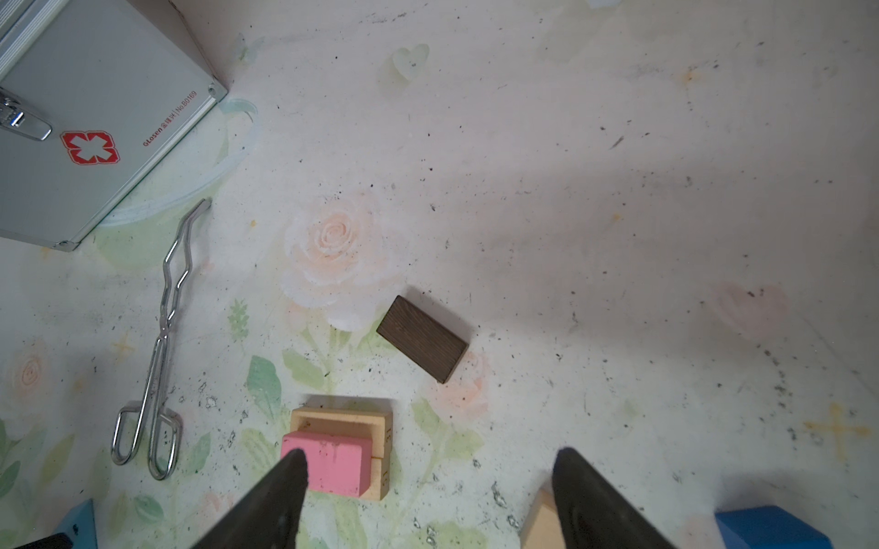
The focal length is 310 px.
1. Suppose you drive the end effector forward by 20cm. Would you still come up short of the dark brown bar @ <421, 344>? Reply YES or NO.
NO
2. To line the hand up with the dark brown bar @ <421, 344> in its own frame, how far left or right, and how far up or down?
0.4cm to the left / 3.7cm down
